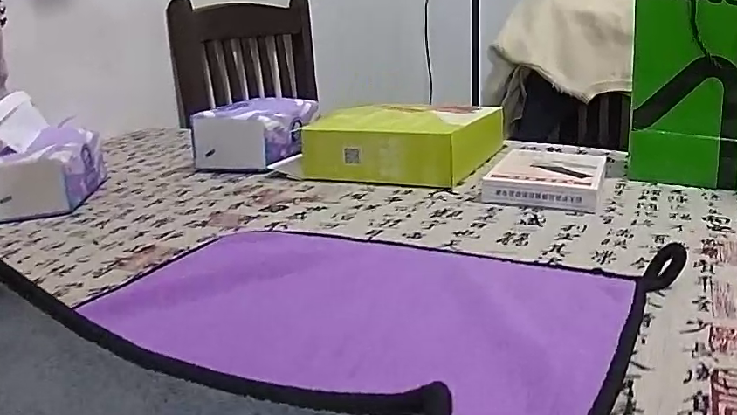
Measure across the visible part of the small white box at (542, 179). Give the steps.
Actual span ≈ 9.9 cm
Edges: (485, 175), (602, 184)
Apparent span = √((602 − 485)² + (184 − 175)²) = 117 px
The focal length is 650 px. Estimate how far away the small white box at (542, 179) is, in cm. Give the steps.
Depth = focal length × actual span ÷ apparent span = 650 × 9.9 ÷ 117 = 55.0 cm
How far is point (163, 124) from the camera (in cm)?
111.8
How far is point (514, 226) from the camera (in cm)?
48.9
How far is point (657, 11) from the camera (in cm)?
57.4
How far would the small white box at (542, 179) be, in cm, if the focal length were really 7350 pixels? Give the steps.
Depth = focal length × actual span ÷ apparent span = 7350 × 9.9 ÷ 117 = 621.9 cm
